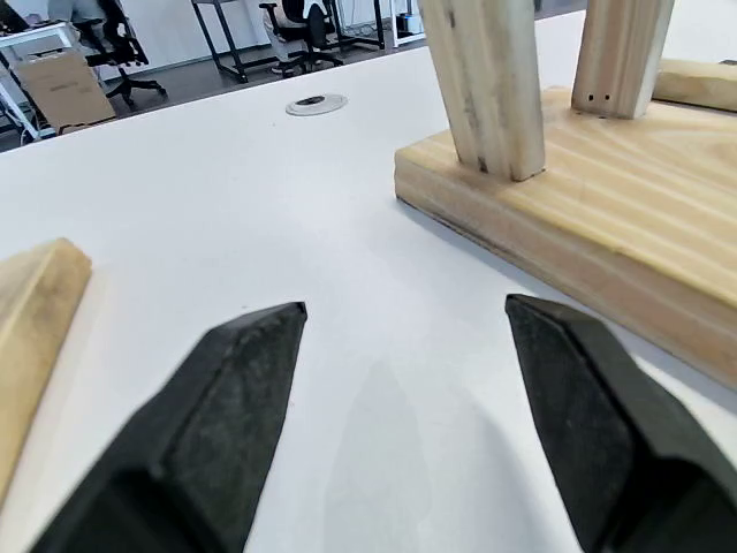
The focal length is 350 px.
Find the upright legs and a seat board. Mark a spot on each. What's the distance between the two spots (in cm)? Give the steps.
Upright legs: pixel (484, 81), depth ≈ 13.4 cm
Seat board: pixel (599, 220), depth ≈ 12.9 cm
Difference in the image plane ≈ 6.8 cm
Depth difference = 13.4 − 12.9 = 0.5 cm
Total distance = √(difference in the image plane² + depth difference²) = √(6.8² + 0.5²) = 6.8 cm
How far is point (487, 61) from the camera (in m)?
0.13
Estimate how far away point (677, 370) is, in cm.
11.6
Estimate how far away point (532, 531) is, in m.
0.09
